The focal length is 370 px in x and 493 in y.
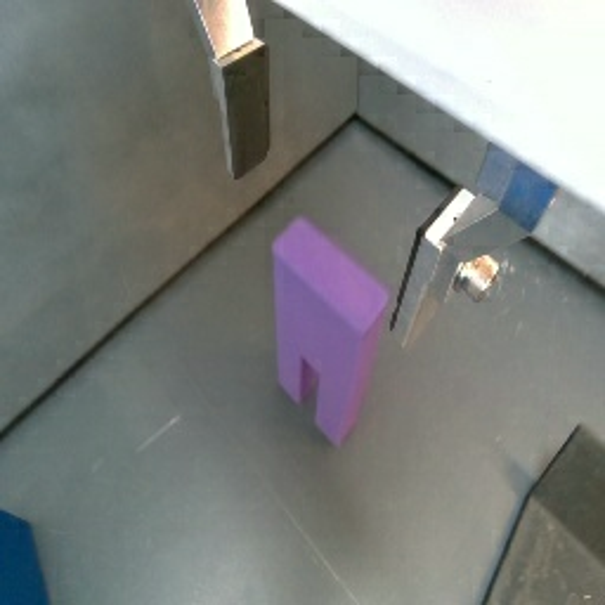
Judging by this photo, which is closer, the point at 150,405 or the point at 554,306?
the point at 150,405

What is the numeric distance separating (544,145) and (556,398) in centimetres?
23.8

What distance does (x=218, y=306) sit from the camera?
0.278m

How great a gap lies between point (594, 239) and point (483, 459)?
163mm

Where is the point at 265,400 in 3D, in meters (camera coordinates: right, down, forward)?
(-0.019, 0.047, 0.245)

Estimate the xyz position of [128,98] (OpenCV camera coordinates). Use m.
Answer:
(-0.116, -0.108, 0.256)

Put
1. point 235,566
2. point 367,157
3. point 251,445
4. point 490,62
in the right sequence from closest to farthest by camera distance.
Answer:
1. point 490,62
2. point 235,566
3. point 251,445
4. point 367,157

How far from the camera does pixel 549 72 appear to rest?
0.060 m

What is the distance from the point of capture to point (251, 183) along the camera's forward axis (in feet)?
1.027

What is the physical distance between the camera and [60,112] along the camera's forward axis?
0.768ft

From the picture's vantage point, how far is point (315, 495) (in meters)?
0.219

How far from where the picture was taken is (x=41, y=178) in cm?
23.1

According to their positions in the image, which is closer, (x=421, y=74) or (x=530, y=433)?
(x=421, y=74)

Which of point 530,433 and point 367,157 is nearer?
point 530,433

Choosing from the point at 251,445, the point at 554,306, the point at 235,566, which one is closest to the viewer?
the point at 235,566

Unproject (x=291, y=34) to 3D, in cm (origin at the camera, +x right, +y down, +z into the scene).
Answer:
(-0.3, -18.1, 32.7)

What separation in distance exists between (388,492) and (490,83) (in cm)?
19.3

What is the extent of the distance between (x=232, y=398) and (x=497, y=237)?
0.185 m

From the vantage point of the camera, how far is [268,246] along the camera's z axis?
0.304 metres

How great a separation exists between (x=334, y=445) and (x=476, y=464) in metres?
0.088

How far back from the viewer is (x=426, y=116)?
340 millimetres

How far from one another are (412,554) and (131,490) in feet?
0.541

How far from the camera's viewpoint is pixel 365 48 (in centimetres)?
8.0
